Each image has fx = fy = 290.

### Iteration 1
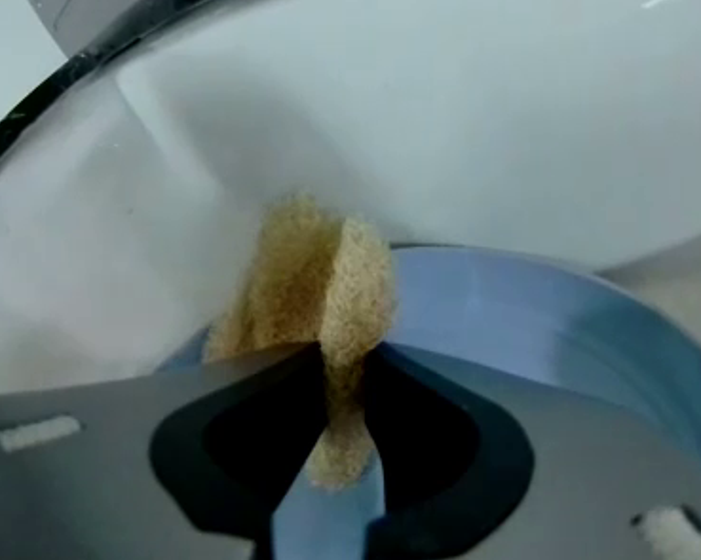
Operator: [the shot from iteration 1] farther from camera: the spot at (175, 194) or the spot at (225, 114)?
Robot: The spot at (175, 194).
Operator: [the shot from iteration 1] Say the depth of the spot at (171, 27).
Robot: Around 7.9 cm.

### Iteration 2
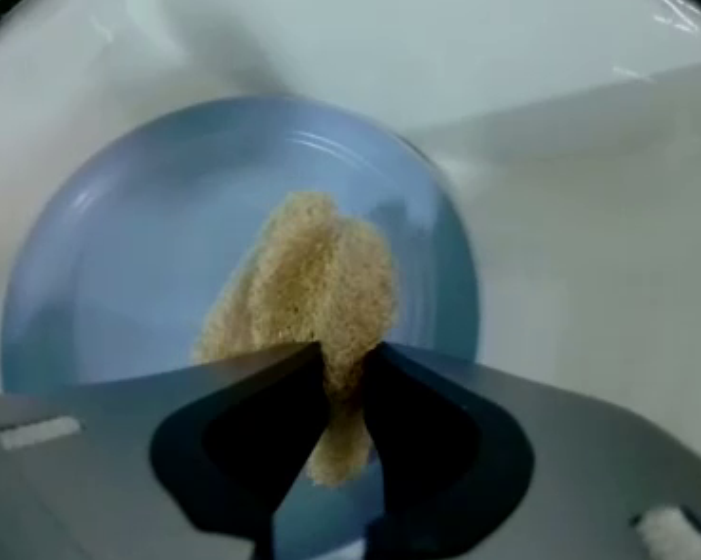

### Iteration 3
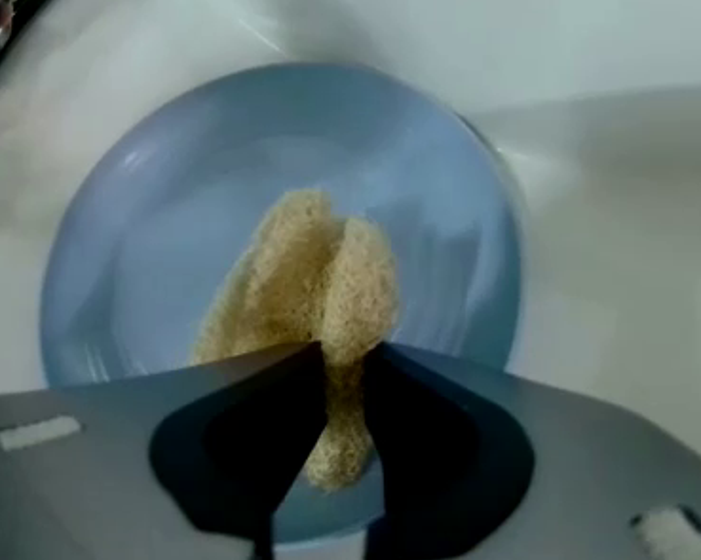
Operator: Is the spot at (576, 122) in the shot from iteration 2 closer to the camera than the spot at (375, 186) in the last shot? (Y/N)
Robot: Y.
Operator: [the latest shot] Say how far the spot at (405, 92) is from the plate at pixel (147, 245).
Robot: Around 19.6 cm.
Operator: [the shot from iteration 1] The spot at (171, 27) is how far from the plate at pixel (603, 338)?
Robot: Around 23.1 cm.
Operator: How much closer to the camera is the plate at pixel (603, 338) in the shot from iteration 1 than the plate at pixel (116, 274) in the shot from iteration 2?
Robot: 5.5 cm.
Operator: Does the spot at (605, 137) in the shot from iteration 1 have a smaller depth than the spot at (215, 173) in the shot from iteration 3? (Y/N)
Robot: Y.
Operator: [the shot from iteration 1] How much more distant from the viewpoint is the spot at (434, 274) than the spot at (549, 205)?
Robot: Around 3.9 cm.
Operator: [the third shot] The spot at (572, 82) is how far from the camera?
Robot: Around 7.9 cm.
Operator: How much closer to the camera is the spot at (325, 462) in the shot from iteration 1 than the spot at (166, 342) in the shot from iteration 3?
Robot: 5.1 cm.
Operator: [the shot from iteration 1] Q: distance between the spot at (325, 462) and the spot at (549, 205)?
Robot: Around 13.4 cm.
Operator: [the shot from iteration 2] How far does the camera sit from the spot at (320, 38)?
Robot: Around 11.8 cm.
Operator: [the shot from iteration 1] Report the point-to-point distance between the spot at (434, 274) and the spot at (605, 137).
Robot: Around 8.7 cm.
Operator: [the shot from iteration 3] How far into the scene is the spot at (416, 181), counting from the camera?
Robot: Around 15.2 cm.
